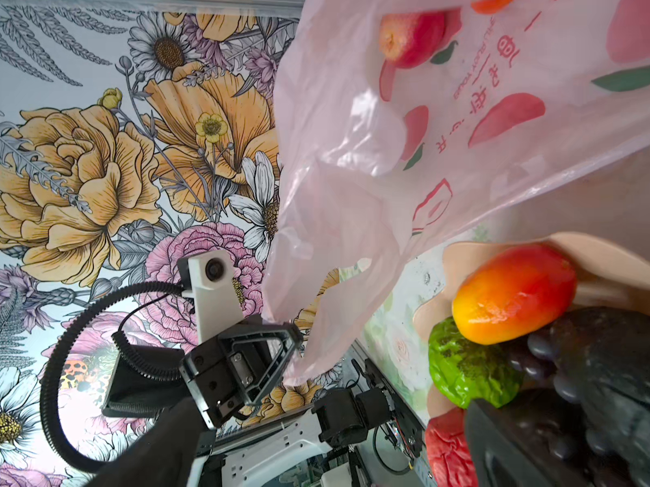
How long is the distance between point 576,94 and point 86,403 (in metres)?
0.98

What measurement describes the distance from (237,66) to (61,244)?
514 mm

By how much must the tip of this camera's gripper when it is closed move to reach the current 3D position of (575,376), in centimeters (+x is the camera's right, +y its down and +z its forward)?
(12.2, 0.6, 3.6)

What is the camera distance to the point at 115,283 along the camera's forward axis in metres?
0.63

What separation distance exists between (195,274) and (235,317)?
5.7 cm

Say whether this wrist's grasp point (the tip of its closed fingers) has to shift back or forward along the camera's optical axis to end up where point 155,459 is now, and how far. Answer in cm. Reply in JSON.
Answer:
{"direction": "back", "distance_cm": 2.1}

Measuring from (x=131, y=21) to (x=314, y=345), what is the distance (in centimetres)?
69.7

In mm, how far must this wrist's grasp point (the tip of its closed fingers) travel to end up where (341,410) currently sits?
452

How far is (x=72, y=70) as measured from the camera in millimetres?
550

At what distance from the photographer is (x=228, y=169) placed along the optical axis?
0.66m

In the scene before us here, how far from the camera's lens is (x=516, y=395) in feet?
0.69

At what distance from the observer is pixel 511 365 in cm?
19.5

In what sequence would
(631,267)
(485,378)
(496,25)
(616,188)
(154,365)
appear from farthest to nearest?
(154,365)
(496,25)
(485,378)
(616,188)
(631,267)

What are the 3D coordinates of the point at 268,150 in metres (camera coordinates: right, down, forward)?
(-0.137, -0.209, 0.680)

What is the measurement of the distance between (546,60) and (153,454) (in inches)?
11.41

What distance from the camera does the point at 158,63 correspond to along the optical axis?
587 mm

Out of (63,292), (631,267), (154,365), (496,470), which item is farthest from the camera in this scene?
(63,292)

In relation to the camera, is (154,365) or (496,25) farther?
(154,365)

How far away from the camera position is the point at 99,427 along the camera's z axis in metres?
0.67

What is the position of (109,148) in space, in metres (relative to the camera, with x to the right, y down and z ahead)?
(-0.442, -0.183, 0.586)

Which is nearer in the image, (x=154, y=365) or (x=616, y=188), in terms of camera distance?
(x=616, y=188)

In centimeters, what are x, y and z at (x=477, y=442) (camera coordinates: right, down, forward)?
(4.9, 6.0, 8.3)

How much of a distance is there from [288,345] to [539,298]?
0.549 ft

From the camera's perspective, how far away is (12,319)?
23.00 inches

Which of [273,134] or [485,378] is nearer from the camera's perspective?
[485,378]

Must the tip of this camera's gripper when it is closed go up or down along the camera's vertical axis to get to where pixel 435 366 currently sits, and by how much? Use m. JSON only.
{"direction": "down", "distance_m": 0.041}

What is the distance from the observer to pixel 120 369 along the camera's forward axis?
25.7 centimetres
